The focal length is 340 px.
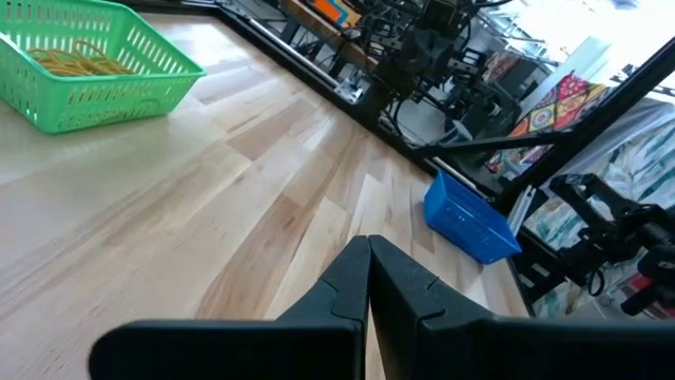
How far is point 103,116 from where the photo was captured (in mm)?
277

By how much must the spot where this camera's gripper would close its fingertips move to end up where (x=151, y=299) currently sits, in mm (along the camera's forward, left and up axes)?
(98, 125, -46)

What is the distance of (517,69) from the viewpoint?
4380mm

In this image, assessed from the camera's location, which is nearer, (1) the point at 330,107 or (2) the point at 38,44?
(2) the point at 38,44

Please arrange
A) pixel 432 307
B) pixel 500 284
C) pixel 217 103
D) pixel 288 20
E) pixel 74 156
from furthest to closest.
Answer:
1. pixel 288 20
2. pixel 500 284
3. pixel 217 103
4. pixel 74 156
5. pixel 432 307

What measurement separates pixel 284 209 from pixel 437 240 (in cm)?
27.1

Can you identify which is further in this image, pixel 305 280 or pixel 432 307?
pixel 305 280

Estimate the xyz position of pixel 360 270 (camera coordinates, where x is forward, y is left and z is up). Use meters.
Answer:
(0.079, -0.005, -0.018)

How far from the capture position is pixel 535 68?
4.278 m

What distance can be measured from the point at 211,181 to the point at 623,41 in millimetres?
4835

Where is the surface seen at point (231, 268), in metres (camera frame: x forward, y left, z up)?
(0.260, 0.082, -0.058)

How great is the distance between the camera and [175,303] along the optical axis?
0.215 metres

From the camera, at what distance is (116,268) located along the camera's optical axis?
20.8cm

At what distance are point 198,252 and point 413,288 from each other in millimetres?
219

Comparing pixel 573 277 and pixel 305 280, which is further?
pixel 573 277

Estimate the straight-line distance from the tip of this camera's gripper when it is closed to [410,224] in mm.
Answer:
410

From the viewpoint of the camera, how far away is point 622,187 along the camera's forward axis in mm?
2530

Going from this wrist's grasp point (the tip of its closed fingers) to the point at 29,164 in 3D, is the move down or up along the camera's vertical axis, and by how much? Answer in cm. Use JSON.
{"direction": "up", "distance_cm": 3.8}

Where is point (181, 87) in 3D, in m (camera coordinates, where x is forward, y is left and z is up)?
(0.329, 0.153, 0.102)

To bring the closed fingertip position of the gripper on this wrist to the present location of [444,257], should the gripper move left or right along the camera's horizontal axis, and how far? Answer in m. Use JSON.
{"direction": "right", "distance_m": 0.141}

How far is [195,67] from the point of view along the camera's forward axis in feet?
1.117

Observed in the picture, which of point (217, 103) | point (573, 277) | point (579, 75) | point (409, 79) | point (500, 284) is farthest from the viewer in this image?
point (579, 75)

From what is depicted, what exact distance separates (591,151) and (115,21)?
3792mm

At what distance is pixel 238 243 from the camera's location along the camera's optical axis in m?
0.282

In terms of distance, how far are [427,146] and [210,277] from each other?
1.940ft

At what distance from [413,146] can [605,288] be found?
553 mm

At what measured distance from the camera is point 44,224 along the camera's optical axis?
0.663 ft
